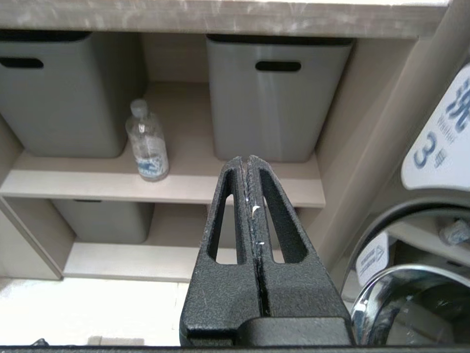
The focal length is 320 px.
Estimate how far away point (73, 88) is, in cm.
60.7
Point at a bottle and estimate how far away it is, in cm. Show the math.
Pixel: (145, 131)
Edge pixels: (131, 144), (163, 135)
Size in the image = √((163 − 131)² + (144 − 135)²) = 33 px
Physical size ≈ 6.6 cm
Depth = focal length × physical size ÷ size in the image = 320 × 6.6 ÷ 33 = 64.0 cm
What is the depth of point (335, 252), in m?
0.745
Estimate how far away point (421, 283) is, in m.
0.395
